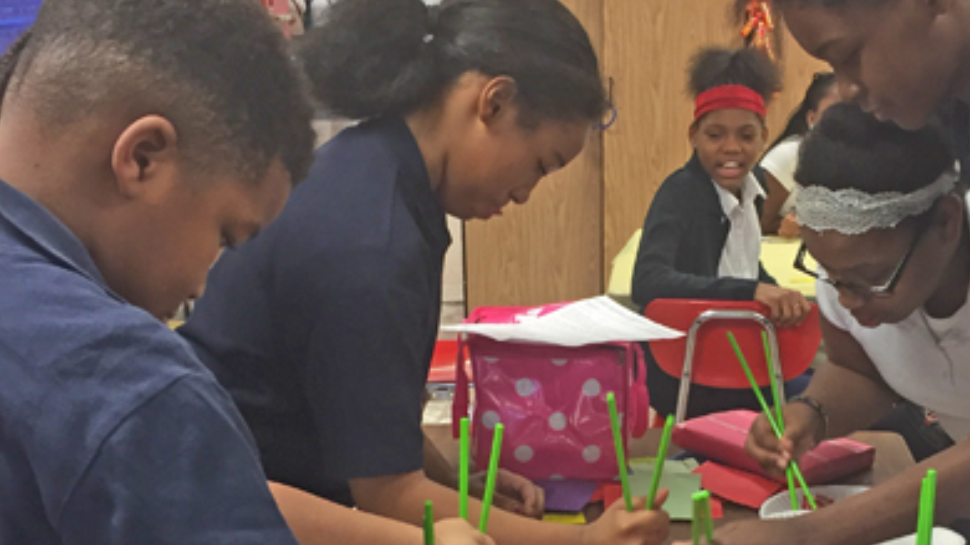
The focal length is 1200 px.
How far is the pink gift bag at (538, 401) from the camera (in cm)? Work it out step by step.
Opposite edges: (452, 411), (648, 411)
Real span ≈ 31.6 cm
Apparent span = 648 - 452 = 196 px
Depth = focal length · real span / apparent span = 1200 · 31.6 / 196 = 193.5 cm
